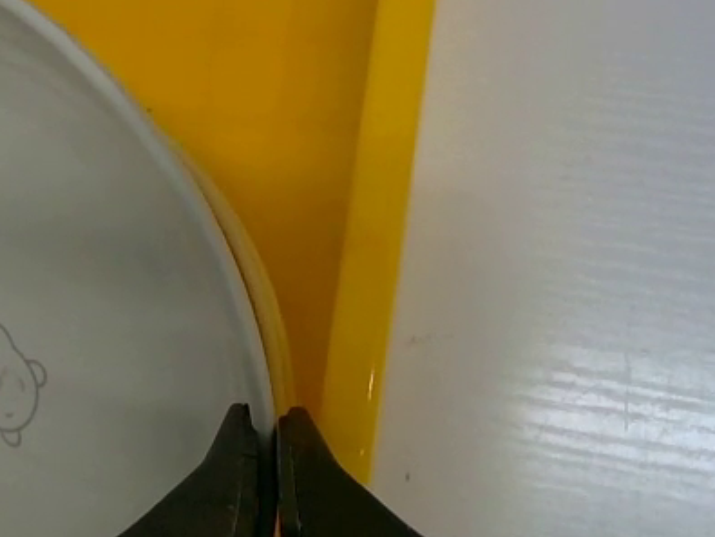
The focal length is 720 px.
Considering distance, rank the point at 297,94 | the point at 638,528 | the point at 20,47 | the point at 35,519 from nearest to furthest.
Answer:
the point at 20,47 < the point at 35,519 < the point at 638,528 < the point at 297,94

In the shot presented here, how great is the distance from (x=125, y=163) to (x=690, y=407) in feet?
0.512

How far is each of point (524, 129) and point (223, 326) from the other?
10.8 cm

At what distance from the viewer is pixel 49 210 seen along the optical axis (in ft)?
0.512

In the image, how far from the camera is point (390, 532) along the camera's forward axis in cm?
8.2

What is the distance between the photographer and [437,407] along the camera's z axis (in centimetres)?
20.4

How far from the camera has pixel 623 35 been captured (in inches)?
8.22

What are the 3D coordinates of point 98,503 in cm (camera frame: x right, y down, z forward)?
(-6.3, 5.7, 16.5)

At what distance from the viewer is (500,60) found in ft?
0.698

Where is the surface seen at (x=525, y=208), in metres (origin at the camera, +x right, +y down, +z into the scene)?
(0.047, -0.016, 0.207)

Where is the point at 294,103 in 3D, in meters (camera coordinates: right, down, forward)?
(-0.019, -0.049, 0.216)

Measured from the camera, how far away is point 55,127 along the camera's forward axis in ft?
0.495

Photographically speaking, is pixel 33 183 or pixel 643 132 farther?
pixel 643 132

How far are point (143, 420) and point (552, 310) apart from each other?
0.375 ft

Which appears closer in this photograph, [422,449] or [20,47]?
[20,47]

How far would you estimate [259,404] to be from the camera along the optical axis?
143 mm

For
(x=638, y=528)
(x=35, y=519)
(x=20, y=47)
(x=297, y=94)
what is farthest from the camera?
(x=297, y=94)

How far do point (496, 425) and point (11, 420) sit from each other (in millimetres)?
130

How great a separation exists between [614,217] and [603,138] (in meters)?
0.022

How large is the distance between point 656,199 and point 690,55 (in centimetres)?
4.0

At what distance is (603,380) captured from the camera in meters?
0.199

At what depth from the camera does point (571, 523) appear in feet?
0.641

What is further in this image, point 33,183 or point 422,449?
point 422,449
